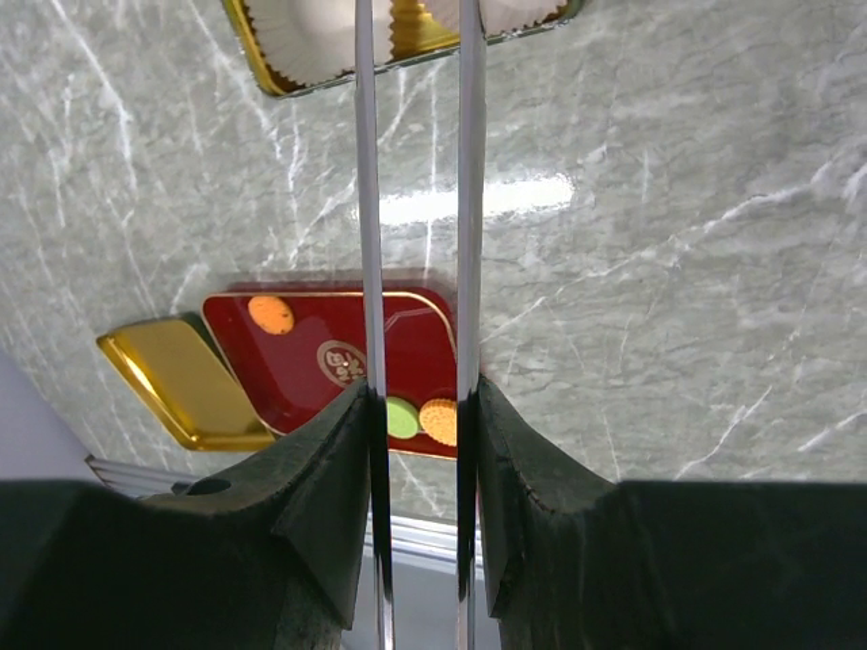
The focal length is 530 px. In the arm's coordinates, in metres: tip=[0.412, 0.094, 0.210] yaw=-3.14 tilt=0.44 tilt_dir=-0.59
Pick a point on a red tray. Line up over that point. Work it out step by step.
Red tray: pixel (285, 371)
Going straight down, the gripper lands at: (565, 161)
Error right in the image ≈ -0.232 m
Error up in the image ≈ -0.230 m
Image right, in the arm's axes = (cos(yaw), sin(yaw)) = (cos(-3.14), sin(-3.14)) = (-1.000, -0.002)
Image up, in the arm's axes = (-sin(yaw), cos(yaw)) = (0.002, -1.000)
Move = error right × image right + error up × image up = -0.232 × (-1.000, -0.002) + (-0.230) × (0.002, -1.000) = (0.232, 0.230) m
Goal = tip + move = (0.412, 0.094) + (0.232, 0.230) = (0.644, 0.324) m
Length of the move = √(0.232² + 0.230²) = 0.327 m
Lined up before the move (within 0.02 m)? 0.327 ≥ 0.02, so no
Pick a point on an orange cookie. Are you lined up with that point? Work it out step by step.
Orange cookie: pixel (268, 312)
Going straight down, the gripper lands at: (565, 161)
Error right in the image ≈ -0.227 m
Error up in the image ≈ -0.156 m
Image right, in the arm's axes = (cos(yaw), sin(yaw)) = (cos(-3.14), sin(-3.14)) = (-1.000, -0.002)
Image up, in the arm's axes = (-sin(yaw), cos(yaw)) = (0.002, -1.000)
Move = error right × image right + error up × image up = -0.227 × (-1.000, -0.002) + (-0.156) × (0.002, -1.000) = (0.227, 0.156) m
Goal = tip + move = (0.412, 0.094) + (0.227, 0.156) = (0.639, 0.250) m
Length of the move = √(0.227² + 0.156²) = 0.275 m
Lined up (within 0.02 m)? 0.275 ≥ 0.02, so no
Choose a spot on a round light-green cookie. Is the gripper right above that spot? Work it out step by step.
Round light-green cookie: pixel (404, 427)
Going straight down, the gripper lands at: (565, 161)
Error right in the image ≈ -0.106 m
Error up in the image ≈ -0.248 m
Image right, in the arm's axes = (cos(yaw), sin(yaw)) = (cos(-3.14), sin(-3.14)) = (-1.000, -0.002)
Image up, in the arm's axes = (-sin(yaw), cos(yaw)) = (0.002, -1.000)
Move = error right × image right + error up × image up = -0.106 × (-1.000, -0.002) + (-0.248) × (0.002, -1.000) = (0.106, 0.248) m
Goal = tip + move = (0.412, 0.094) + (0.106, 0.248) = (0.518, 0.342) m
Length of the move = √(0.106² + 0.248²) = 0.270 m
Lined up (within 0.02 m)? 0.270 ≥ 0.02, so no
